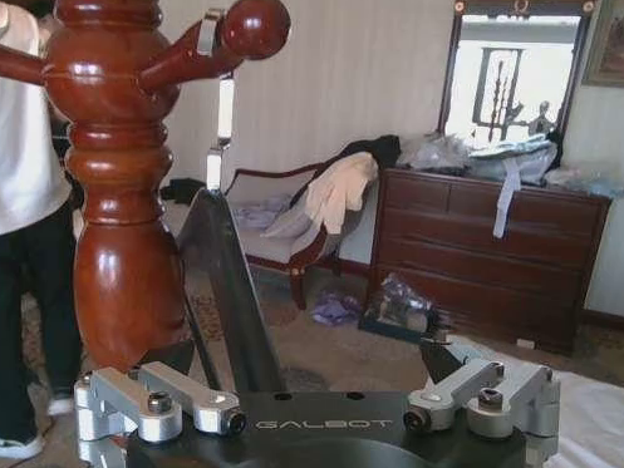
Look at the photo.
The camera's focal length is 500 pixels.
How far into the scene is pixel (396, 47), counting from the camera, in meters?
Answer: 3.19
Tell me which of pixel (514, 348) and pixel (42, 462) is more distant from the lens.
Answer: pixel (514, 348)
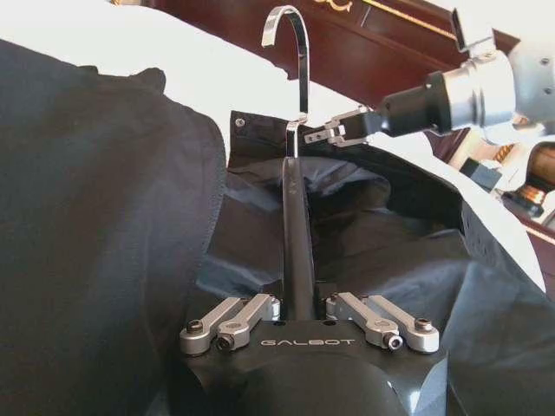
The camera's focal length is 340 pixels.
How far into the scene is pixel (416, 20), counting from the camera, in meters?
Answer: 1.61
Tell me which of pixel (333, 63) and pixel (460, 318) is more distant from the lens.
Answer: pixel (333, 63)
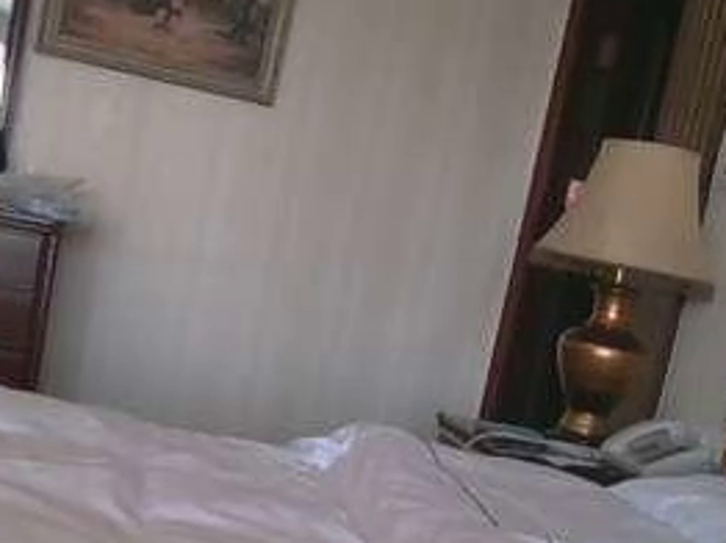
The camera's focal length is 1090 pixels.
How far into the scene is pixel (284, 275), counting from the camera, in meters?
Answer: 3.87
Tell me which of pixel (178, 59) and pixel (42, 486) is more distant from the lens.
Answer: pixel (178, 59)
